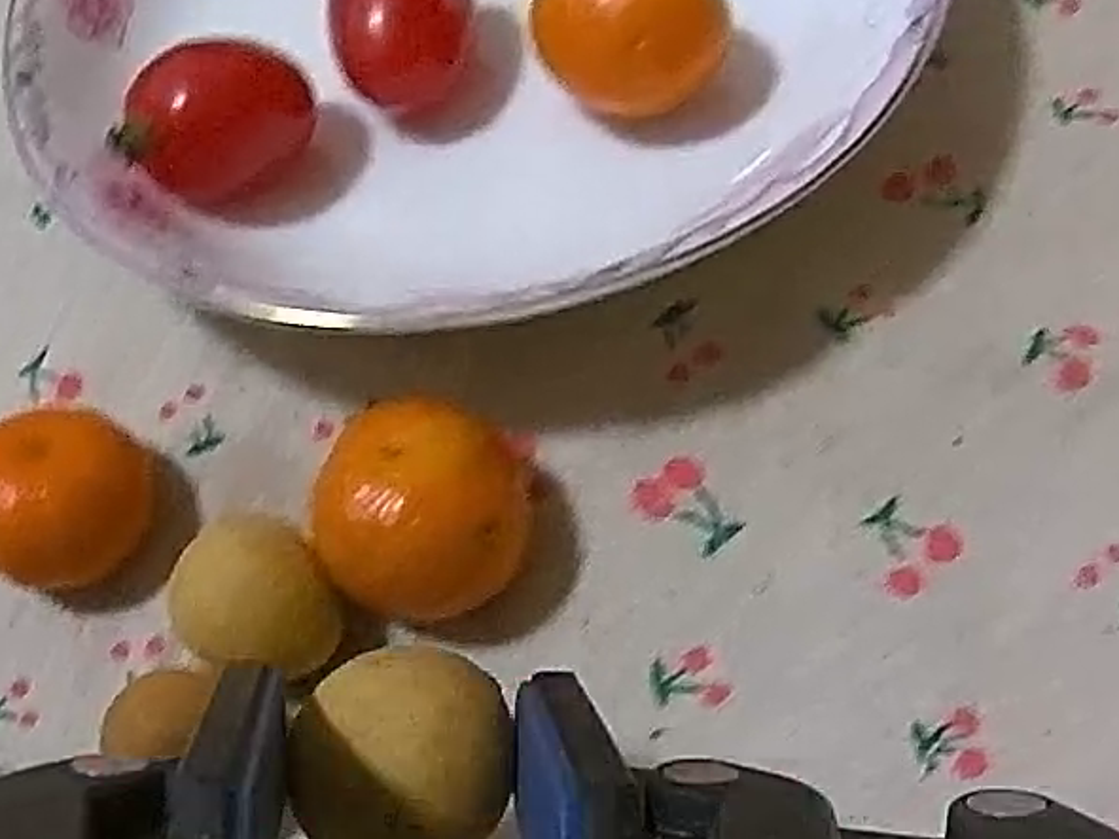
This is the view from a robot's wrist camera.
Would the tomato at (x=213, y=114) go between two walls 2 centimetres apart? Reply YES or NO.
NO.
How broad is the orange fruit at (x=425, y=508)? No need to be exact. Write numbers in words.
Three centimetres.
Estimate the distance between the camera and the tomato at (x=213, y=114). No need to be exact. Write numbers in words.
Twenty-five centimetres.
